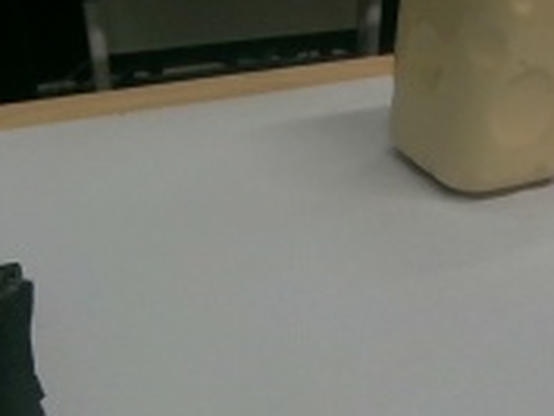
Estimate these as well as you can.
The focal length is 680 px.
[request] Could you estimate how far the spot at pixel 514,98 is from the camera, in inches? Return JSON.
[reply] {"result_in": 12.6}
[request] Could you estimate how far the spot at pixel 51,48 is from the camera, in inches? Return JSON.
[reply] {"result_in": 66.1}
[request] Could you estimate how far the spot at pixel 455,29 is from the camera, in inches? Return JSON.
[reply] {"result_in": 12.4}
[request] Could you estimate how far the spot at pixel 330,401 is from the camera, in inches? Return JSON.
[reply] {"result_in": 8.9}
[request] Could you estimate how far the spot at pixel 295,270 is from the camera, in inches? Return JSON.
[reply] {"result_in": 11.5}
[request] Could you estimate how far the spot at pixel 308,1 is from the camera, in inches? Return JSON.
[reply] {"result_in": 74.7}
